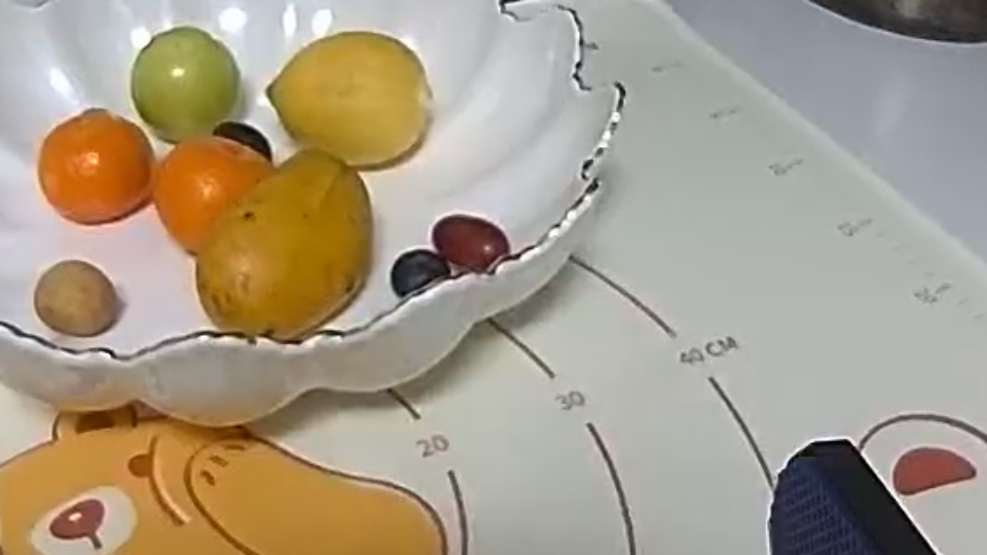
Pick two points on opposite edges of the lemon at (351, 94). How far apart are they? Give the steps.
Physical size ≈ 6.3 cm
Edge pixels: (280, 68), (429, 123)
Size in pixels = √((429 - 280)² + (123 - 68)²) = 159 px
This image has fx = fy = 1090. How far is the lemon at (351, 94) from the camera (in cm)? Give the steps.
Depth = focal length × physical size / size in pixels = 1090 × 6.3 / 159 = 43.2 cm
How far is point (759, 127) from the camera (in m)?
0.493
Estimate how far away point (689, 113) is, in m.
0.504
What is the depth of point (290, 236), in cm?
35.0
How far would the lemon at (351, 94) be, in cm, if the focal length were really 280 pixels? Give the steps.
Depth = focal length × physical size / size in pixels = 280 × 6.3 / 159 = 11.1 cm
